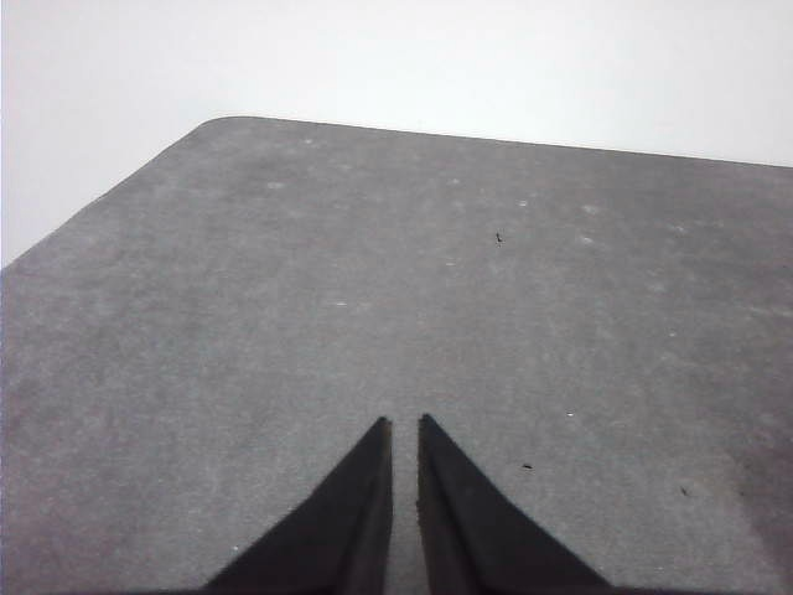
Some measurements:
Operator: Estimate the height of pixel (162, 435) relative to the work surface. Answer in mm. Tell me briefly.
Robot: Relative to the work surface, the height of pixel (162, 435) is 0 mm.
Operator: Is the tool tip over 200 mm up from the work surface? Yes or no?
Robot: No
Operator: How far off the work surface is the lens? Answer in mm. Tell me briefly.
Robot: The lens's height over the work surface is 211 mm.
